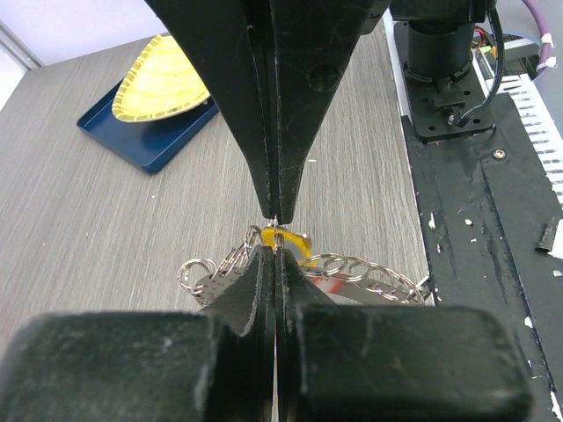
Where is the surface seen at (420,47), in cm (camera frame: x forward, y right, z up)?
(33.6, 13.5, 16.3)

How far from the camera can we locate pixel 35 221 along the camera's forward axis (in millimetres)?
446

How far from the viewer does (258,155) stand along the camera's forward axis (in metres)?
0.118

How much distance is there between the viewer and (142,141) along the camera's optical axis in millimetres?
463

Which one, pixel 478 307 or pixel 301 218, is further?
pixel 301 218

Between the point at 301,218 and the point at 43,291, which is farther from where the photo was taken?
the point at 43,291

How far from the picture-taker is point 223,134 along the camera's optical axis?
430 millimetres

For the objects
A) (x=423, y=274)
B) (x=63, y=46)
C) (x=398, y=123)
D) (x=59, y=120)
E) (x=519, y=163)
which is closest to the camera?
(x=423, y=274)

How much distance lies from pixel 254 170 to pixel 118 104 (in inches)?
16.70

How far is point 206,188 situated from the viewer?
39.1 cm

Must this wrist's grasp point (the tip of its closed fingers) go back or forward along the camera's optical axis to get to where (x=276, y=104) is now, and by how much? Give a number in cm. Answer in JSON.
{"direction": "back", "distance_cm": 5.1}

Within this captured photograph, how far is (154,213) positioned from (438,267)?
0.299m

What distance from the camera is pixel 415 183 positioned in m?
0.320

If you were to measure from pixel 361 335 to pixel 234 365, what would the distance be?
0.072 feet

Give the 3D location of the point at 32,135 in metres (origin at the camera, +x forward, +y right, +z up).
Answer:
(0.562, -0.411, 0.127)

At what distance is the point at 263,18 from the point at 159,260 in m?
0.319

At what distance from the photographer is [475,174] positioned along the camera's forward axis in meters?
0.307

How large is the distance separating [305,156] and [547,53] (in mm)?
371

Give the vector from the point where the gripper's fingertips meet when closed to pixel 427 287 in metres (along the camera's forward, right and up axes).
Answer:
(0.120, 0.118, -0.040)

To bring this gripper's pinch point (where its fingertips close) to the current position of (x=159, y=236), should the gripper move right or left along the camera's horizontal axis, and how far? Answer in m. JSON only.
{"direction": "left", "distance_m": 0.130}

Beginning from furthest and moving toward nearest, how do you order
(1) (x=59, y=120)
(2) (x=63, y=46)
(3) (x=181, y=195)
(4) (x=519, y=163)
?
(2) (x=63, y=46), (1) (x=59, y=120), (3) (x=181, y=195), (4) (x=519, y=163)

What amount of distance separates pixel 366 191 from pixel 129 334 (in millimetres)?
314

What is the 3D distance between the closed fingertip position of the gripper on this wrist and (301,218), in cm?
18.8

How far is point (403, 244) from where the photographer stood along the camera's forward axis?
293mm

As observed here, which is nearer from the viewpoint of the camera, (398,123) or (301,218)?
(301,218)

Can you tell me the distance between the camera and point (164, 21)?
77mm

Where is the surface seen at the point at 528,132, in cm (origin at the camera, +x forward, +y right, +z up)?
(31.3, 22.5, 7.4)
